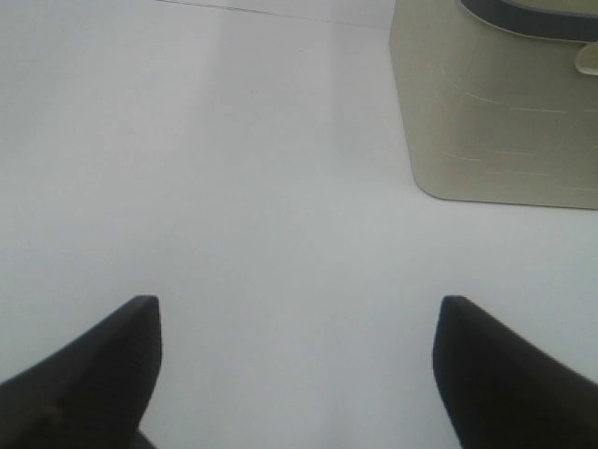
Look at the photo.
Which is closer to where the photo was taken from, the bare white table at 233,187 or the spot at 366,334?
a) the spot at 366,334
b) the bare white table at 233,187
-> a
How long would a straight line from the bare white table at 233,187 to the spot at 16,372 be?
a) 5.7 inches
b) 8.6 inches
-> b
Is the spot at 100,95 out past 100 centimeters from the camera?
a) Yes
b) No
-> b
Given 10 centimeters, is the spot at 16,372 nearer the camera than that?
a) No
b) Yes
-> a
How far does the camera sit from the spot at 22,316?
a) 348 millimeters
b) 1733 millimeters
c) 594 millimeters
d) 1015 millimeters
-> a
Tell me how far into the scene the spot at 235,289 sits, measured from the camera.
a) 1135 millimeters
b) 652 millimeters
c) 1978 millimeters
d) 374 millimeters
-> d
